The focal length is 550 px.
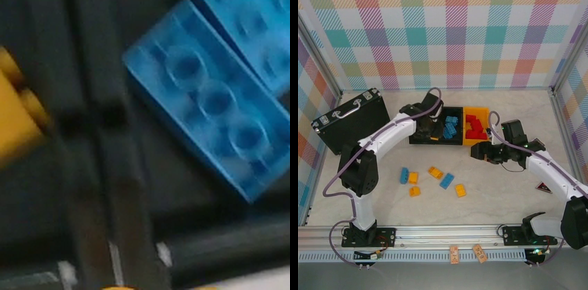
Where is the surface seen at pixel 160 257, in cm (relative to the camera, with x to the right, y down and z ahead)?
(0.5, 3.3, 15.8)

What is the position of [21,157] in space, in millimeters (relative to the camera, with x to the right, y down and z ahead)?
(-46, 5, 204)

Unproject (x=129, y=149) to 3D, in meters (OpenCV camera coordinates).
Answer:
(-0.004, 0.001, 0.131)

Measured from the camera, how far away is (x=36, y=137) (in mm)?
183

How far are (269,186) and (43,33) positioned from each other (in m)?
0.116

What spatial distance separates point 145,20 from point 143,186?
0.097 meters

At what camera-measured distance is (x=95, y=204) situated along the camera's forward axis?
0.441ft

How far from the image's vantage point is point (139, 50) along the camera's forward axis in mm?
187

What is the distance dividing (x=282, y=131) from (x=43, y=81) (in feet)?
0.308

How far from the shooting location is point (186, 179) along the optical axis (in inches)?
8.18

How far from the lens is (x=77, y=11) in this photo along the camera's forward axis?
133mm

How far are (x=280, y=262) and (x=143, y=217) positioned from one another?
0.064m

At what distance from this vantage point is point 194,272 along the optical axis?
16.9cm

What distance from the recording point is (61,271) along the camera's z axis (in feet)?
0.521

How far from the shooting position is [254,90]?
0.627 ft

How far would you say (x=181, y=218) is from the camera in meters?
0.207

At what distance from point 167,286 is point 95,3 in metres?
0.087

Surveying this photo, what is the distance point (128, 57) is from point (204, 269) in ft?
0.245
